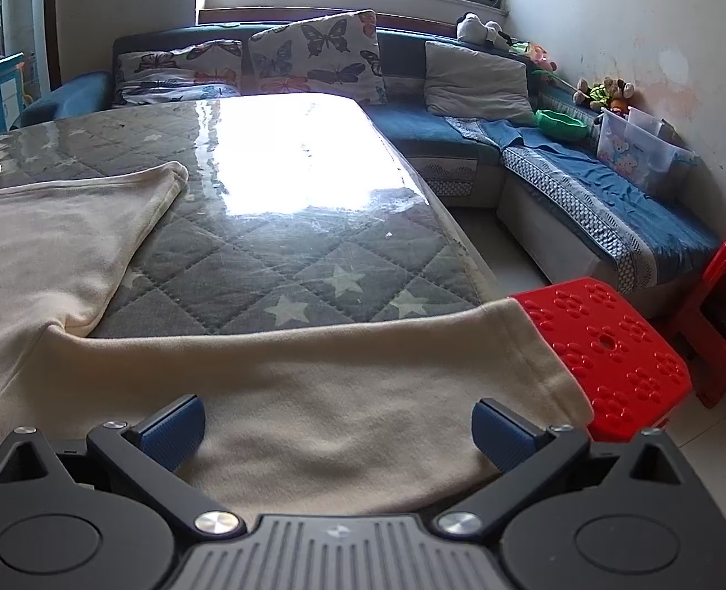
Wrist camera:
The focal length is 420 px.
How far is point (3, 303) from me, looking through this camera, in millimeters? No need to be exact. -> 169 millimetres
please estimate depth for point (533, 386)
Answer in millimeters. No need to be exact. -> 169 millimetres
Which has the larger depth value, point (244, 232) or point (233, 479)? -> point (244, 232)
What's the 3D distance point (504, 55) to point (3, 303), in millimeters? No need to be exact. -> 2342 millimetres
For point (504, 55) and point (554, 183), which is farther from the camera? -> point (504, 55)
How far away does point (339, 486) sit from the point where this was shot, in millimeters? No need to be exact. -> 133 millimetres
